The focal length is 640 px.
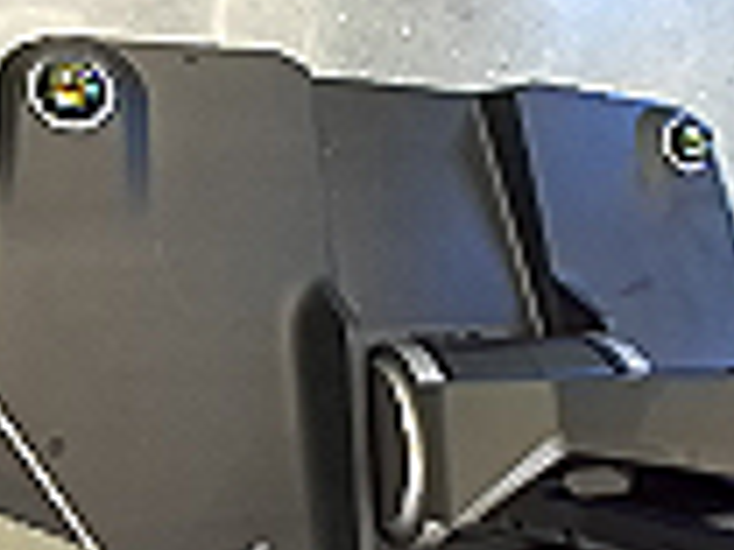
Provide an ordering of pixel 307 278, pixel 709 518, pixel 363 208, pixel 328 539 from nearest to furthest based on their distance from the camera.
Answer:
pixel 709 518 < pixel 328 539 < pixel 307 278 < pixel 363 208

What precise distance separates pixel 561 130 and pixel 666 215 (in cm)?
13.0

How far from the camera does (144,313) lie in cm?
41.6

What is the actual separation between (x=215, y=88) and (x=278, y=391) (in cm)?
22.9

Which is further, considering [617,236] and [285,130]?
[617,236]

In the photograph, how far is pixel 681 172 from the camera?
626 millimetres

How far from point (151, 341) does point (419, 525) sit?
0.203 meters

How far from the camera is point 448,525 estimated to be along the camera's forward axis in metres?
0.347

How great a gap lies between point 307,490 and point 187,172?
9.13 inches

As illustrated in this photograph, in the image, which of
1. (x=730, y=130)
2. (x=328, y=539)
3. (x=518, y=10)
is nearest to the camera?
(x=328, y=539)

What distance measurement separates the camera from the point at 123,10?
760 mm

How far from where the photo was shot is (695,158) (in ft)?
2.039

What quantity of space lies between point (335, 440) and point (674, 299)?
352mm

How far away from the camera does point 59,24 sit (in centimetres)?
73.0

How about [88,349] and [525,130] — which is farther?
[525,130]

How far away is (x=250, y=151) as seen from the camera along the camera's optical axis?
1.541ft

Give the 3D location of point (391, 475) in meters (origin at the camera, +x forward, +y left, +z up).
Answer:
(0.378, -0.014, -0.120)

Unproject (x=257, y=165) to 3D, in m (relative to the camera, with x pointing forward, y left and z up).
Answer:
(0.468, 0.080, 0.080)

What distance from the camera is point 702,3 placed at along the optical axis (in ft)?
3.677

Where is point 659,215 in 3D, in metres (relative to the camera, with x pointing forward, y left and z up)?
(0.604, -0.272, 0.056)

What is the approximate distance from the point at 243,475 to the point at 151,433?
63 millimetres

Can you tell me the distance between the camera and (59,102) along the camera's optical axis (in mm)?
422

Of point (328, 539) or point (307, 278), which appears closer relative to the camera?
point (328, 539)
